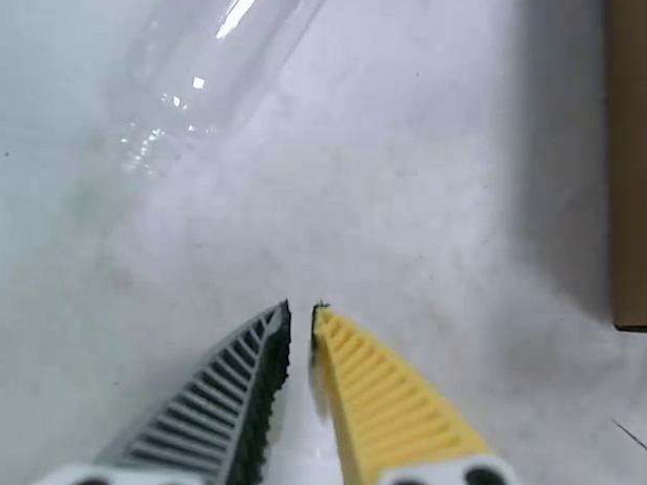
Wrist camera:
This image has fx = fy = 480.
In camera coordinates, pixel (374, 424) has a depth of 9 cm.
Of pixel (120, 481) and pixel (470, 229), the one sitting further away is pixel (470, 229).
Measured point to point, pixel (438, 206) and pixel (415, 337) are 5 cm apart.
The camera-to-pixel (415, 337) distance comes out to 16 cm.
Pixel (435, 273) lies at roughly 17 cm from the camera.
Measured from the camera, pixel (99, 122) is 18 cm away.
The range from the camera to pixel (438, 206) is 17 cm.
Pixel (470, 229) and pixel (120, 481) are 14 cm apart.
